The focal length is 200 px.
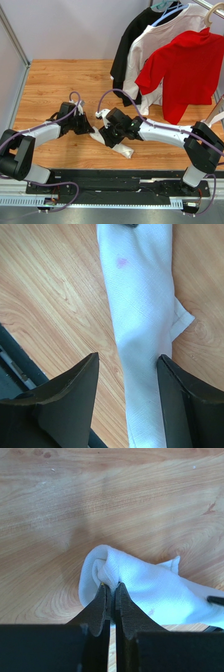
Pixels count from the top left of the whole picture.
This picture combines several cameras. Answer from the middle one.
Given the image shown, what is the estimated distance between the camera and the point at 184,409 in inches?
2.85

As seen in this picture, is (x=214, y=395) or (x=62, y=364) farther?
(x=62, y=364)

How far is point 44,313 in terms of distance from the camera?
215mm

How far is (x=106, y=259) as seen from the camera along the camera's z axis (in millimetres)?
146

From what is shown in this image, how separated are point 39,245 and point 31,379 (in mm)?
163

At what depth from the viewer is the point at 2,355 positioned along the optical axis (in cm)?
26.3

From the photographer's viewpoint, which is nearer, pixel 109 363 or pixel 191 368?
pixel 191 368

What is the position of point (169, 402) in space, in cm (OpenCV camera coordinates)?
(2.9, 3.3, 9.9)

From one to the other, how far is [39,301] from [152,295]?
0.124 meters

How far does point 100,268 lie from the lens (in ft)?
0.612

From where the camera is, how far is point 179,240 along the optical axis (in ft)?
0.535

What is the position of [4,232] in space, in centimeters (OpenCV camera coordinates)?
(-10.4, -10.0, 20.1)

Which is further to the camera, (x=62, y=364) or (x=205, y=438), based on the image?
(x=62, y=364)

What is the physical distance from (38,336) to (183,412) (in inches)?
7.35

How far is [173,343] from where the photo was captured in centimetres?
18.8

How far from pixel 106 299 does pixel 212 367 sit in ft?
0.397

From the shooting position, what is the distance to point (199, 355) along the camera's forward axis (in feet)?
0.606
